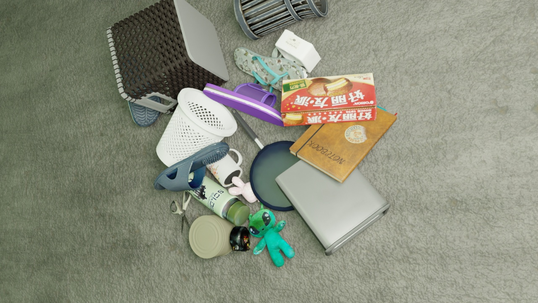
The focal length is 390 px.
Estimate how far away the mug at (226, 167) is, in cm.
115.6
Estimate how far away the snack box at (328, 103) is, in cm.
99.0
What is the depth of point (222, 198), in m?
1.111
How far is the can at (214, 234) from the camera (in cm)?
115.3
